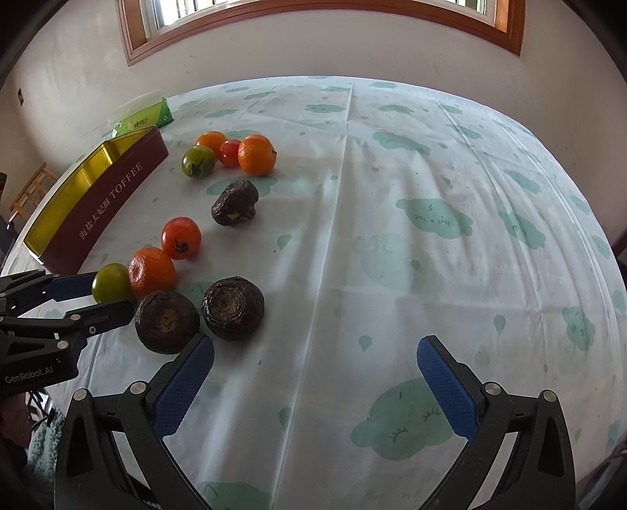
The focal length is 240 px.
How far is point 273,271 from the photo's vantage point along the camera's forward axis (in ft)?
0.513

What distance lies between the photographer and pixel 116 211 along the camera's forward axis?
0.210 m

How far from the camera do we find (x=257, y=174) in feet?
0.678

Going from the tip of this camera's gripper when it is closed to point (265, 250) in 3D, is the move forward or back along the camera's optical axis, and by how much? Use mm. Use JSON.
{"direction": "forward", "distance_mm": 37}

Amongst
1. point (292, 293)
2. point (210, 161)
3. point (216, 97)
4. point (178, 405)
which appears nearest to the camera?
point (178, 405)

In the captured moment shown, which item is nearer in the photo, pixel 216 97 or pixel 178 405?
pixel 178 405

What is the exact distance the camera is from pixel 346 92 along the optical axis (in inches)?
14.66

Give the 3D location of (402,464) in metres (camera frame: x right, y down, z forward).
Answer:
(0.046, 0.103, 0.087)

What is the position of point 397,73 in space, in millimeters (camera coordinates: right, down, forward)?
(267, -619, 558)

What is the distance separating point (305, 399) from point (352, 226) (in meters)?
0.121

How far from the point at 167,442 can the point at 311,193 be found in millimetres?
212

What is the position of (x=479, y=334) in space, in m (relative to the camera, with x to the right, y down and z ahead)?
(0.106, 0.044, 0.123)

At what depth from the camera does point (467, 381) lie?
67mm

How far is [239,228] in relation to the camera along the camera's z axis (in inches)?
7.08

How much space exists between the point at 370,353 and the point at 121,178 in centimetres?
31.2

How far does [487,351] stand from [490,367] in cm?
1.0

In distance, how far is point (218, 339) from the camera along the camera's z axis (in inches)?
5.17

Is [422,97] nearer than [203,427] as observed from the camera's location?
No

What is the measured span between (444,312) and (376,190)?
11.9 centimetres

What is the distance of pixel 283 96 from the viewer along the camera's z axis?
0.371 metres

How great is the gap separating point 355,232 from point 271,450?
0.491 feet

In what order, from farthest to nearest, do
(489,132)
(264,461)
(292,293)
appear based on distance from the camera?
(489,132) > (292,293) > (264,461)

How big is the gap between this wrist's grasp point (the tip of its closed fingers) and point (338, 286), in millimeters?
33

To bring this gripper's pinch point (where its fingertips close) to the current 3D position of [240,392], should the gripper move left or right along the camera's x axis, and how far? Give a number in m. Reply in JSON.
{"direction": "left", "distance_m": 0.042}

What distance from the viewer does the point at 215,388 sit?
11.5 centimetres

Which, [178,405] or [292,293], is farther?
[292,293]

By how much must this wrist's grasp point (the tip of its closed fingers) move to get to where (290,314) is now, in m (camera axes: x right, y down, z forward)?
(-0.015, -0.008, 0.010)
